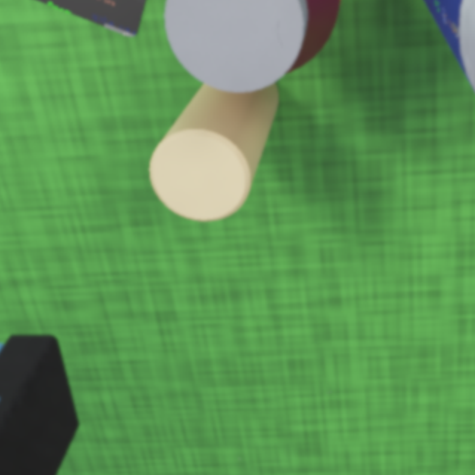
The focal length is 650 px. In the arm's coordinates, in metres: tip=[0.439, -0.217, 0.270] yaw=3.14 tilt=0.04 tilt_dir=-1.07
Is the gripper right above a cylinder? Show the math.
Cylinder: pixel (213, 152)
Spot straight below the gripper: (349, 59)
Offset right in the image ≈ -0.040 m
Offset up in the image ≈ -0.007 m
Image right, in the arm's axes = (cos(yaw), sin(yaw)) = (cos(3.14), sin(3.14)) = (-1.000, 0.002)
Image up, in the arm's axes = (-sin(yaw), cos(yaw)) = (-0.002, -1.000)
Move = offset right × image right + offset up × image up = -0.040 × (-1.000, 0.002) + (-0.007) × (-0.002, -1.000) = (0.040, 0.007) m
Goal = tip + move = (0.439, -0.217) + (0.040, 0.007) = (0.479, -0.210) m
Length of the move = √(0.040² + 0.007²) = 0.041 m
Lined up (within 0.02 m)? 0.041 ≥ 0.02, so no
